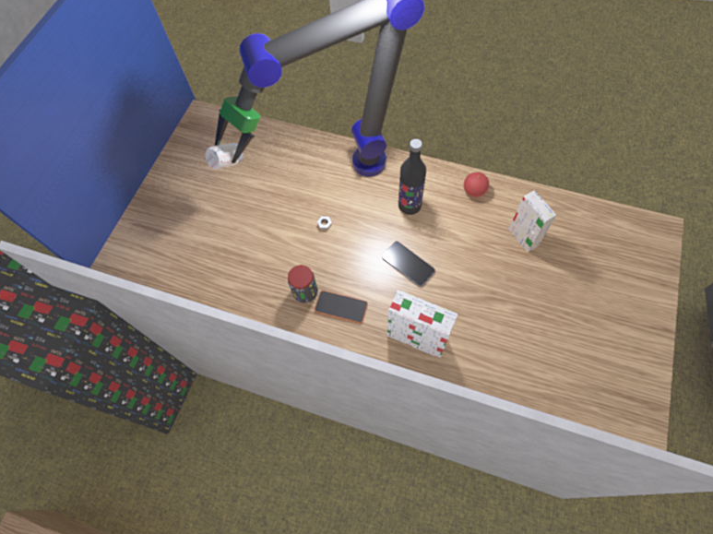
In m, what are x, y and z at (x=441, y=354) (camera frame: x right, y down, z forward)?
(0.229, 0.236, 1.361)

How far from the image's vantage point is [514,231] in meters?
1.54

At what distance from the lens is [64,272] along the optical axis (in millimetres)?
1248

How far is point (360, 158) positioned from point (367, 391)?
29.41 inches

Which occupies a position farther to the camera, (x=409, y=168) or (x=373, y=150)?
(x=373, y=150)

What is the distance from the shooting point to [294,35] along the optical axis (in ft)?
3.96

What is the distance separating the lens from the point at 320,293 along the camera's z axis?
58.44 inches

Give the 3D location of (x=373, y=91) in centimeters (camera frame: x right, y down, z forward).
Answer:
(4.5, -47.8, 138.0)

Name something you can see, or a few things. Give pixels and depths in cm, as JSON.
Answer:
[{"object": "jar", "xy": [221, 156], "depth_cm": 137.8}, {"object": "phone", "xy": [341, 306], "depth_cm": 146.4}, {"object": "box", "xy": [420, 323], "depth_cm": 122.9}, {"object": "bottle", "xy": [412, 181], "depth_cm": 143.2}]

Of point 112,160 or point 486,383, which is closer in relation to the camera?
point 486,383

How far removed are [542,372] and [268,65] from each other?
1.06 meters

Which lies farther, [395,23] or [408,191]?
[408,191]

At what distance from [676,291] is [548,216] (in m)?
0.46

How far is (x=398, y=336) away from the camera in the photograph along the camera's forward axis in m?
1.39

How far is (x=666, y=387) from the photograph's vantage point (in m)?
1.34

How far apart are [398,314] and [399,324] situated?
63mm

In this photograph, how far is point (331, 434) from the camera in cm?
208.0

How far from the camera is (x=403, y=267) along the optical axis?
150.9cm
